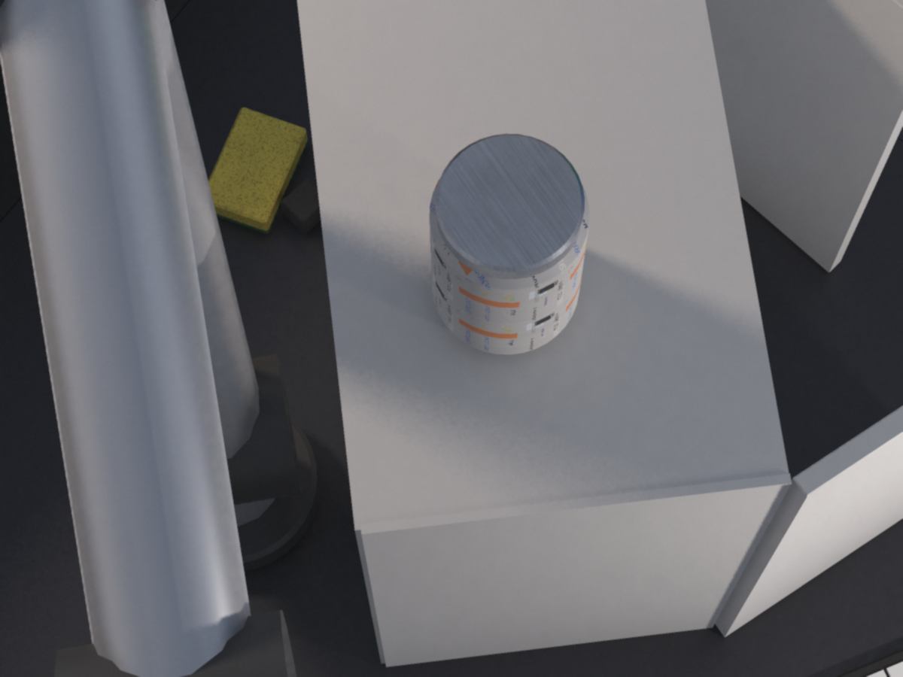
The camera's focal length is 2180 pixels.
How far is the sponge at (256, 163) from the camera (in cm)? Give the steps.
Real span: about 9.3 cm
Edges: (232, 221), (276, 119)
Span in the image = sqrt((276 - 232)^2 + (221 - 119)^2) = 111 px
Depth = focal length * real span / span in the image = 2180 * 9.3 / 111 = 182.6 cm
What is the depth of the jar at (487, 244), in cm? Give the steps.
Real span: about 8.5 cm
Edges: (430, 244), (585, 244)
Span in the image = 585 - 430 = 155 px
Depth = focal length * real span / span in the image = 2180 * 8.5 / 155 = 119.5 cm
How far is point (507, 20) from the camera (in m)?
1.37
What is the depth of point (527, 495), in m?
1.27
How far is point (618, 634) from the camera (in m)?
1.65
